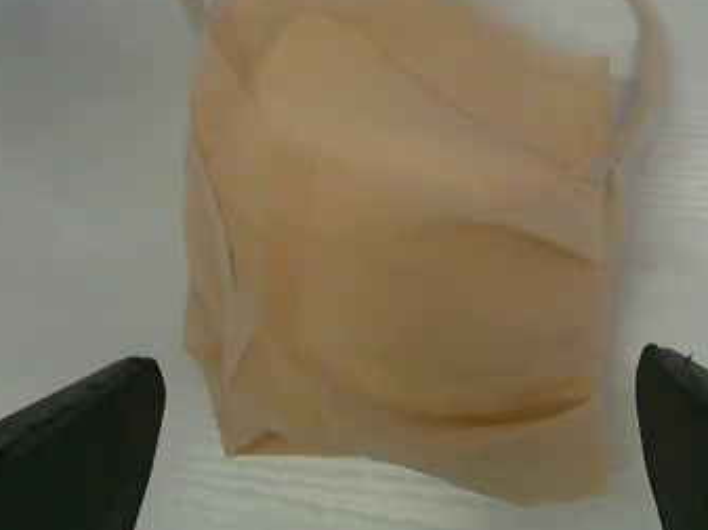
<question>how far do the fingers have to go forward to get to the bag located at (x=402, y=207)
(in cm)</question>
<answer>8 cm forward.</answer>
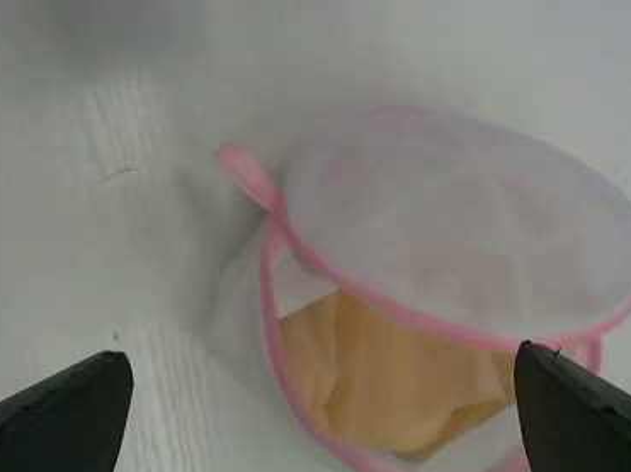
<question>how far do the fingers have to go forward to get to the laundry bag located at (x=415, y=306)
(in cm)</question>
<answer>6 cm forward.</answer>
